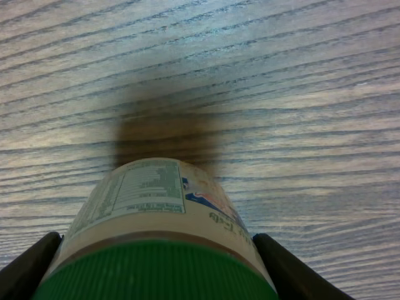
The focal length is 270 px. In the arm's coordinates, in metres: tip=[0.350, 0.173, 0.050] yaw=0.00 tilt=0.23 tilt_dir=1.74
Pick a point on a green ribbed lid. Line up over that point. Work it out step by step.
Green ribbed lid: pixel (151, 275)
Spot straight below the gripper: (170, 190)
Offset right in the picture: about -0.001 m
Offset up in the picture: about 0.016 m (measured parallel to the ground, though from here the point appears below the landing spot)
Picture right, in the arm's axes = (cos(yaw), sin(yaw)) = (cos(0.00), sin(0.00)) = (1.000, 0.000)
Picture up, in the arm's axes = (-sin(yaw), cos(yaw)) = (0.000, 1.000)
Move = offset right * picture right + offset up * picture up = -0.001 * (1.000, 0.000) + 0.016 * (0.000, 1.000) = (-0.001, 0.016) m
Goal = tip + move = (0.350, 0.173) + (-0.001, 0.016) = (0.349, 0.189) m
Distance to move = sqrt((-0.001)^2 + 0.016^2) = 0.016 m
Lined up already (within 0.02 m)? 0.016 < 0.02, so yes
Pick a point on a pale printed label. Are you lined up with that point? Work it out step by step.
Pale printed label: pixel (147, 196)
Spot straight below the gripper: (170, 190)
Offset right in the picture: about -0.005 m
Offset up in the picture: about 0.023 m (measured parallel to the ground, though from here the point appears below the landing spot)
Picture right, in the arm's axes = (cos(yaw), sin(yaw)) = (cos(0.00), sin(0.00)) = (1.000, 0.000)
Picture up, in the arm's axes = (-sin(yaw), cos(yaw)) = (0.000, 1.000)
Move = offset right * picture right + offset up * picture up = -0.005 * (1.000, 0.000) + 0.023 * (0.000, 1.000) = (-0.005, 0.023) m
Goal = tip + move = (0.350, 0.173) + (-0.005, 0.023) = (0.345, 0.196) m
Distance to move = sqrt((-0.005)^2 + 0.023^2) = 0.024 m
Lined up (within 0.02 m)? 0.024 >= 0.02, so no
